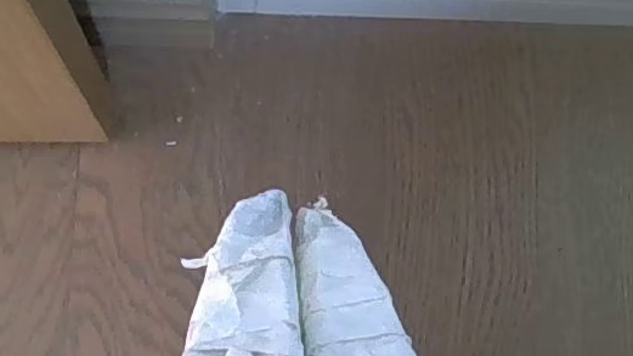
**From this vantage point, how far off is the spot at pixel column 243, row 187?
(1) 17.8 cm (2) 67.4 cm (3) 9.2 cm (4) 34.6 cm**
2

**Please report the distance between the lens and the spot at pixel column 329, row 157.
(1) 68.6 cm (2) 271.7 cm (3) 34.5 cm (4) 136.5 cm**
1

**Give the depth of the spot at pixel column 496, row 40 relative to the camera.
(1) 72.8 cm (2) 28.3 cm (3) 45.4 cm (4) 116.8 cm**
1

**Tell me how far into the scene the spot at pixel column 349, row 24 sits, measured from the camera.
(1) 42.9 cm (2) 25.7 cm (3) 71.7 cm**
3

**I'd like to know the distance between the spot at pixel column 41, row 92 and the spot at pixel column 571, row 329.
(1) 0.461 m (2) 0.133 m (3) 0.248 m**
1

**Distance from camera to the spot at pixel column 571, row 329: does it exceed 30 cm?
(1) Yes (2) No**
1

